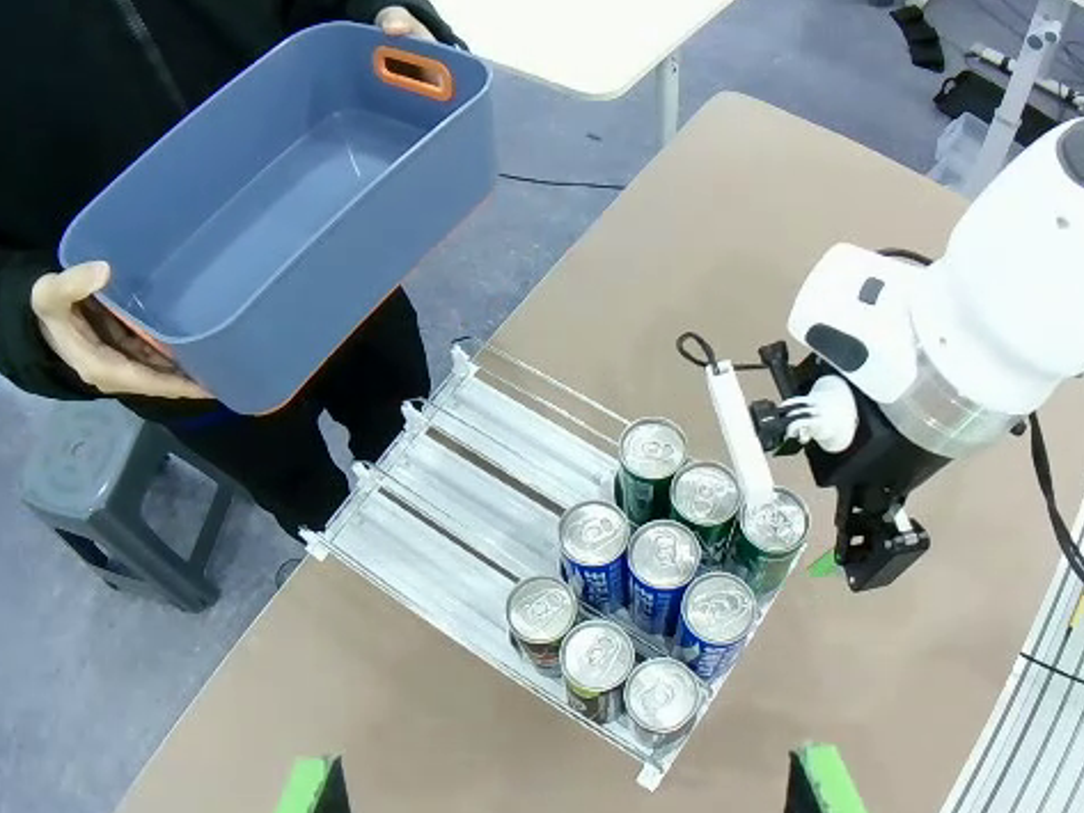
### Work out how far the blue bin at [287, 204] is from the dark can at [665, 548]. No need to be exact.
About 39cm.

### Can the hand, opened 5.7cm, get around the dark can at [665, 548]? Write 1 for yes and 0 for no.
1

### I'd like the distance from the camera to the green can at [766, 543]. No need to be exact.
About 57cm.

